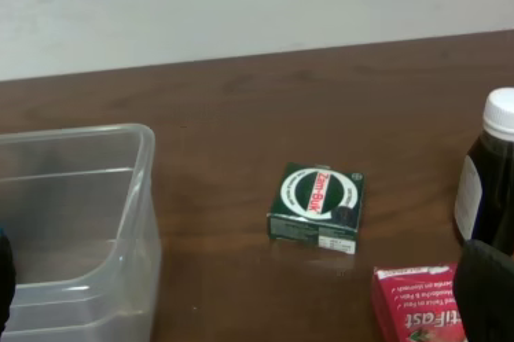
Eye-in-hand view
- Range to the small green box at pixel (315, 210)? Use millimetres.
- roughly 311 mm
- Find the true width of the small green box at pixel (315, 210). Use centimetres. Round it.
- roughly 6 cm
